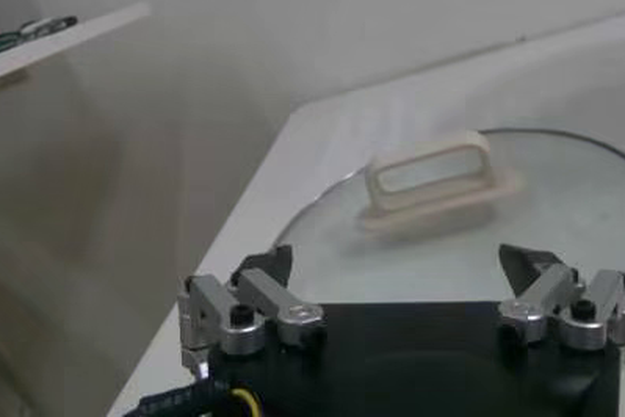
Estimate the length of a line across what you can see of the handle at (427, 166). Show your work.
Actual size ≈ 3.9 cm
Edge pixels: (423, 145), (435, 199)
Size in the image = √((435 − 423)² + (199 − 145)²) = 55 px
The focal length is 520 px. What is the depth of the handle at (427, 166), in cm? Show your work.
Depth = focal length × actual size / size in the image = 520 × 3.9 / 55 = 36.9 cm
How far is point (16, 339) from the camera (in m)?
1.047
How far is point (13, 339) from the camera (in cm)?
104.7
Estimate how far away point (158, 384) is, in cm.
31.2
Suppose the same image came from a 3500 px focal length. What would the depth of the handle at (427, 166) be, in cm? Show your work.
Depth = focal length × actual size / size in the image = 3500 × 3.9 / 55 = 248.2 cm
